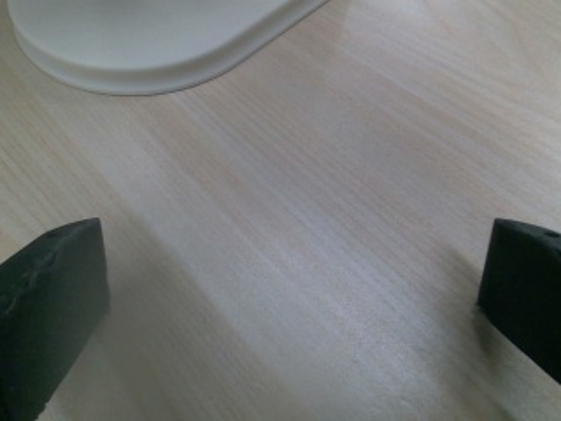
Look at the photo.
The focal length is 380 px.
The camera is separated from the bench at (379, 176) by 122 millimetres.
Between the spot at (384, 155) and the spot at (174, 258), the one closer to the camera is the spot at (174, 258).
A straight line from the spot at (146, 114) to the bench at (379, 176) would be 80 millimetres long.
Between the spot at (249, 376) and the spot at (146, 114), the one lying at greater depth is the spot at (146, 114).
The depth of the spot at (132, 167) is 116 millimetres.
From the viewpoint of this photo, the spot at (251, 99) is 133 millimetres away.
